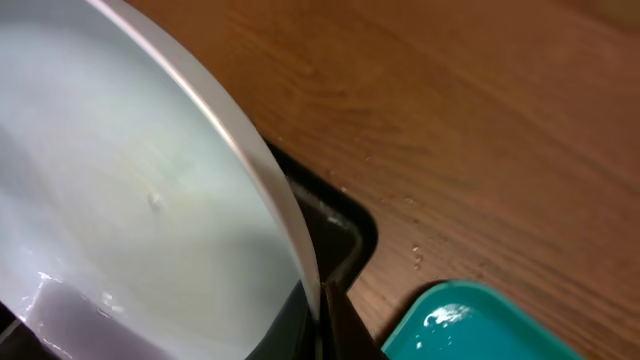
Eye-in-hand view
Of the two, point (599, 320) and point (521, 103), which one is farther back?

point (521, 103)

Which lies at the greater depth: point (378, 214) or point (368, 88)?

point (368, 88)

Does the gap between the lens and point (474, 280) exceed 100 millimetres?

yes

